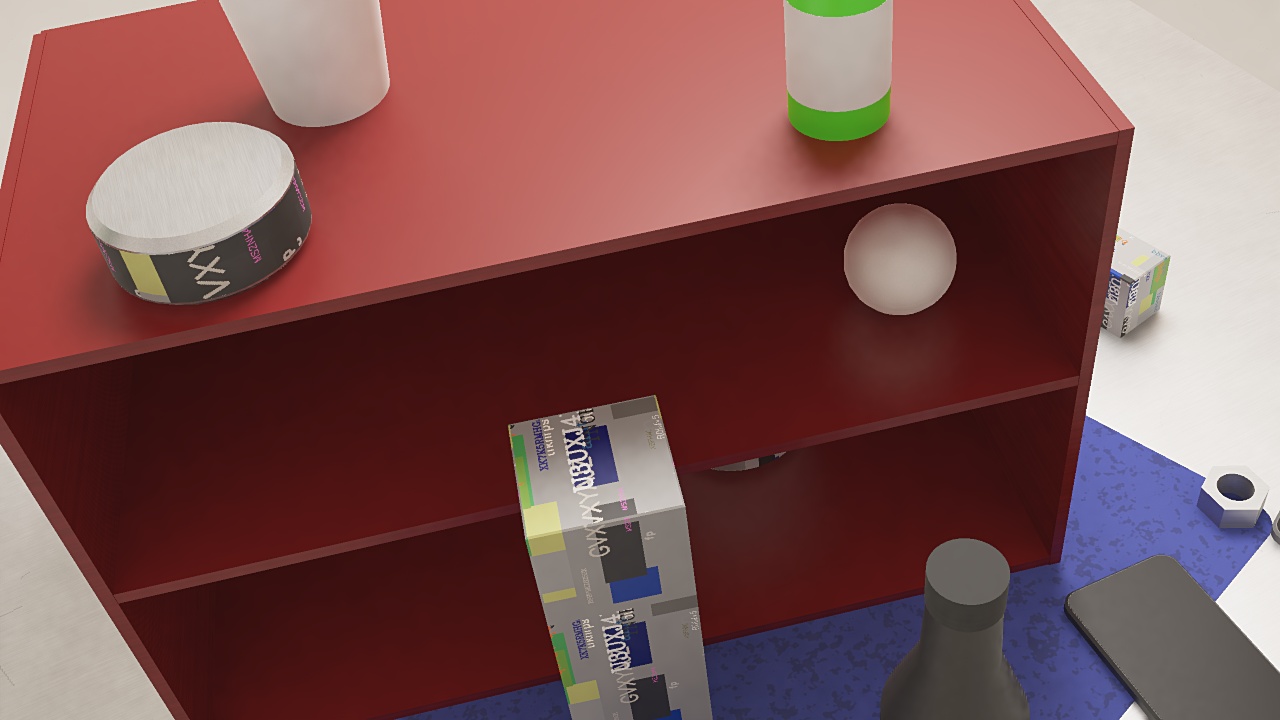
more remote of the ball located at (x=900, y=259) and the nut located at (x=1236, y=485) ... The nut
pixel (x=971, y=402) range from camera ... 0.678 metres
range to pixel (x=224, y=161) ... 0.571 metres
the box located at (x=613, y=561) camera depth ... 0.592 metres
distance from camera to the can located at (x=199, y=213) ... 0.547 metres
